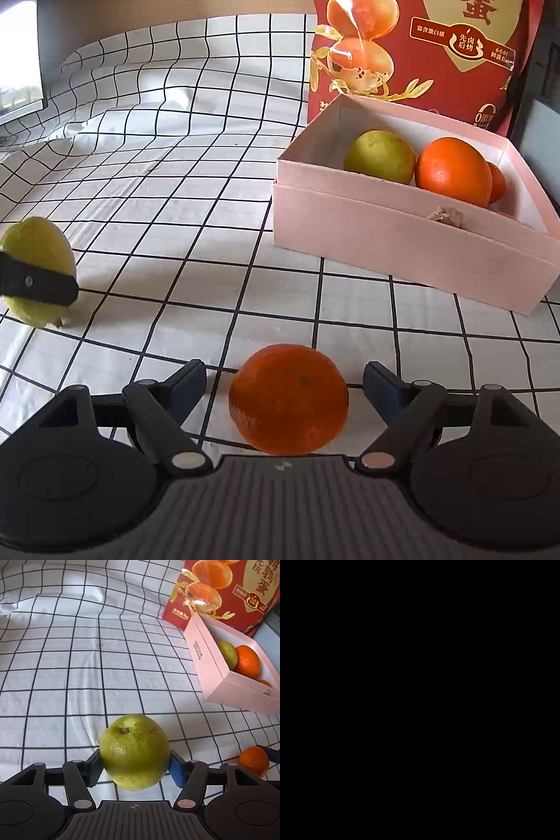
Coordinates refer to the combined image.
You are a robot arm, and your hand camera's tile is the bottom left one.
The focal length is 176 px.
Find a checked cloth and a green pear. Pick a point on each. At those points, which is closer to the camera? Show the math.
Checked cloth: pixel (40, 687), depth ≈ 20.3 cm
Green pear: pixel (134, 752), depth ≈ 11.4 cm
Compare the depths: 11.4 < 20.3
Closer to the camera: green pear
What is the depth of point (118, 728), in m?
0.122
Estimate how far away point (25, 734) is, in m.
0.166
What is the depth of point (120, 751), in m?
0.115
